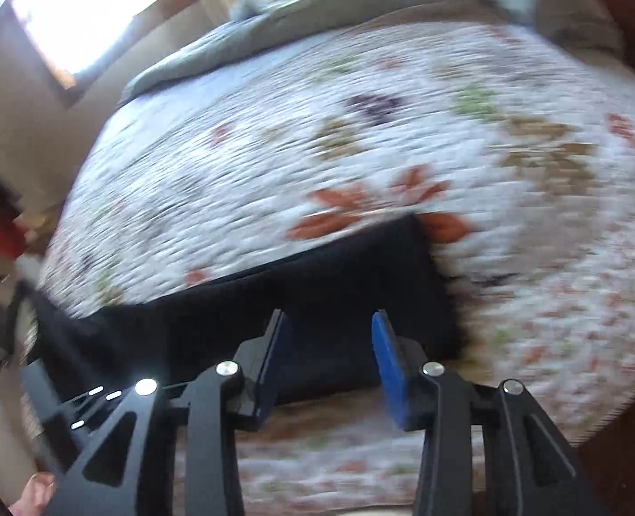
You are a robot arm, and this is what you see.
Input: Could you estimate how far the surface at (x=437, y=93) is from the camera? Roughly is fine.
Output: 30 cm
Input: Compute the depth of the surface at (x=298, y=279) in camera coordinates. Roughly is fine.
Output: 21 cm
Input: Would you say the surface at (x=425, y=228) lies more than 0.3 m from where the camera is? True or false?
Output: False
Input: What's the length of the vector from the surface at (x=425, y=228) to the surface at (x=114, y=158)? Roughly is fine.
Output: 103 cm
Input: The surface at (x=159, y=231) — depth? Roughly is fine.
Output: 35 cm
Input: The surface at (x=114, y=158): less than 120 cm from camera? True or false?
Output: True
